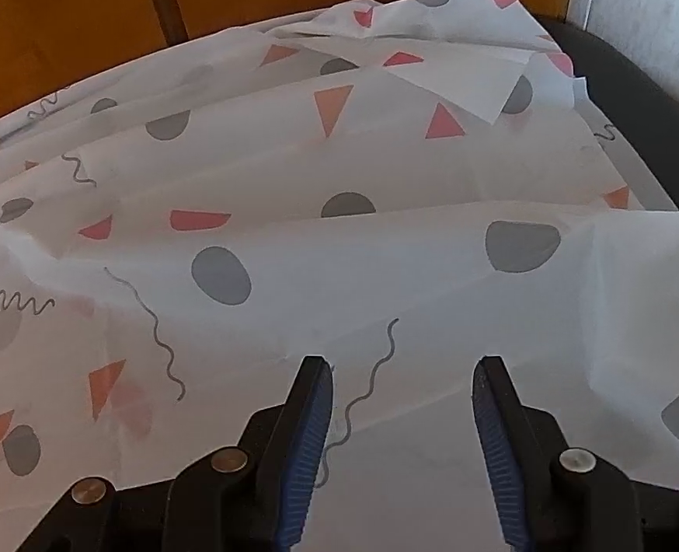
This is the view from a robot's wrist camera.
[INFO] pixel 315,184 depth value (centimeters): 26.9
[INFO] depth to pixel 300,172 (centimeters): 27.3
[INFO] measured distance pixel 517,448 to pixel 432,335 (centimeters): 12.1
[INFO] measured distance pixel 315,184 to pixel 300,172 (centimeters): 1.3
